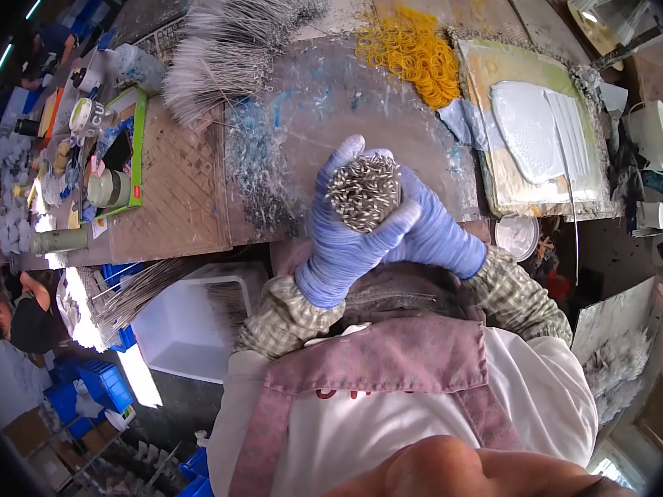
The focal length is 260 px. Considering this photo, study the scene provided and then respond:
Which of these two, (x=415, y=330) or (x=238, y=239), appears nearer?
(x=415, y=330)

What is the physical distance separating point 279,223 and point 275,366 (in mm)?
243

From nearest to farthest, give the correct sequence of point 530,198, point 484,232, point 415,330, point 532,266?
point 415,330 < point 530,198 < point 484,232 < point 532,266

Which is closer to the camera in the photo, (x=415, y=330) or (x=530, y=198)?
(x=415, y=330)

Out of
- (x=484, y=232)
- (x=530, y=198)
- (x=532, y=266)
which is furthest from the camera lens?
(x=532, y=266)

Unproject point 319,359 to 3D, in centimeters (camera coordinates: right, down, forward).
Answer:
(-1.4, 12.4, 26.8)

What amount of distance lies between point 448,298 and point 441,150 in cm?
26.1

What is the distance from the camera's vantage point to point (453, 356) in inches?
9.00

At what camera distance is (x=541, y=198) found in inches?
13.87

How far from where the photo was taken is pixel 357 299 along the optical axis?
1.324ft

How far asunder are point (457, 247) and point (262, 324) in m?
0.262

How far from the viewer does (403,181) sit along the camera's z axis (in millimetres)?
263

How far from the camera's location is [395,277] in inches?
16.99

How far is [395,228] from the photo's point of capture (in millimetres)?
214

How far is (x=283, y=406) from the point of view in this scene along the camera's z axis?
0.213m

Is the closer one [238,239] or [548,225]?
[238,239]

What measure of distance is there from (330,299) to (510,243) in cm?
71.6

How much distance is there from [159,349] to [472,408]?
4.030 ft

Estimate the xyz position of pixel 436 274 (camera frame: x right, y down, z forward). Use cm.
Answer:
(20.3, 5.1, 46.4)

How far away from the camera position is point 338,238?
0.750 feet

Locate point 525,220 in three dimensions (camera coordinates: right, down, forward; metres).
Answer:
(0.660, -0.090, 0.684)

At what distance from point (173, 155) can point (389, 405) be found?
22.16 inches

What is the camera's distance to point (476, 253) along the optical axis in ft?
0.928
